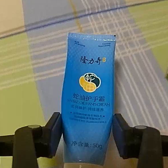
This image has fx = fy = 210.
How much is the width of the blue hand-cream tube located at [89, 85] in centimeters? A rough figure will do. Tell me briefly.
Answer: It measures about 4 cm.
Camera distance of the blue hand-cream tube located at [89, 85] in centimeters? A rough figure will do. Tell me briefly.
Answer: 17 cm from the camera.
